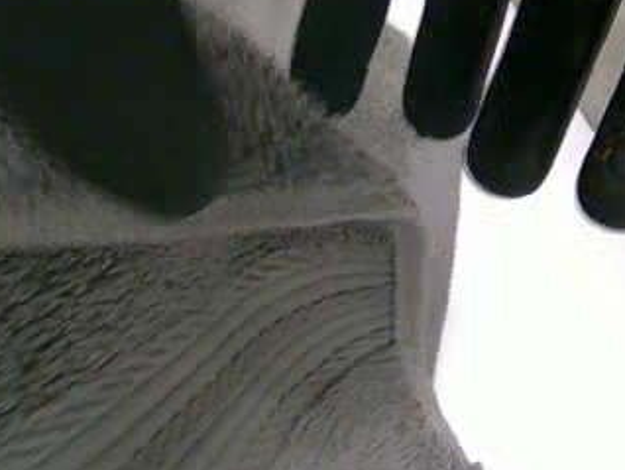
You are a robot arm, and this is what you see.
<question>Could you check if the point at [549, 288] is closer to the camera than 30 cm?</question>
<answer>Nope.</answer>
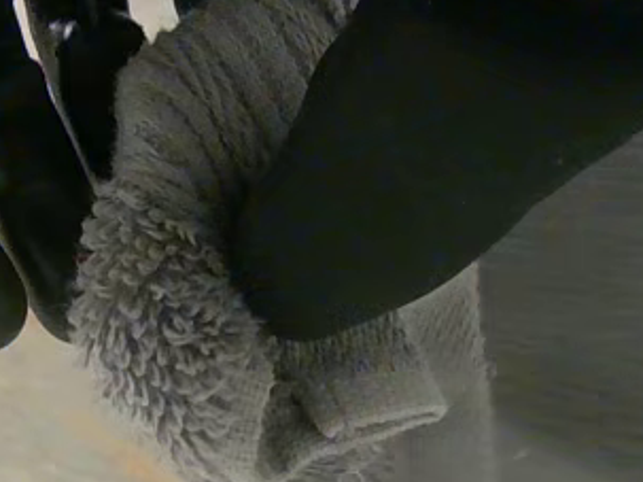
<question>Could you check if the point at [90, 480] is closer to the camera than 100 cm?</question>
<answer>Yep.</answer>
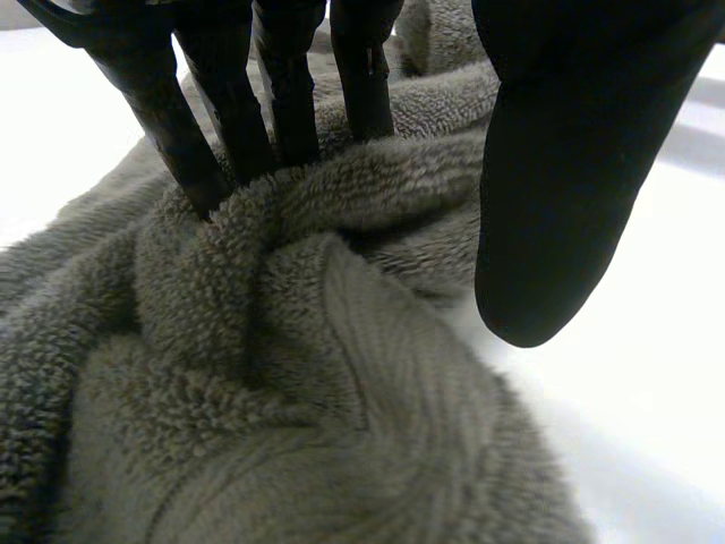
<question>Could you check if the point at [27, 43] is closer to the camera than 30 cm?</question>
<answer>Nope.</answer>
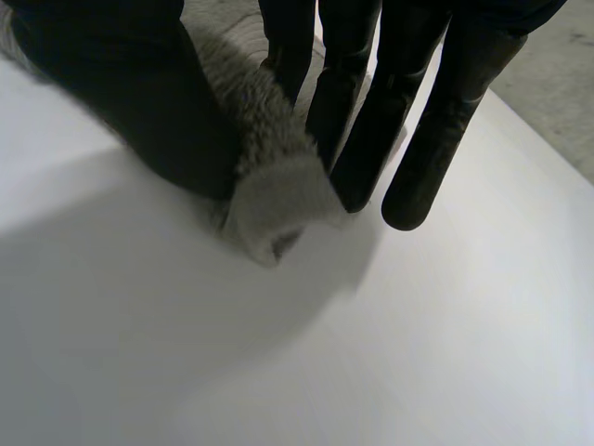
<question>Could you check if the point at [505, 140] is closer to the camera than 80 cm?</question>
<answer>Yep.</answer>
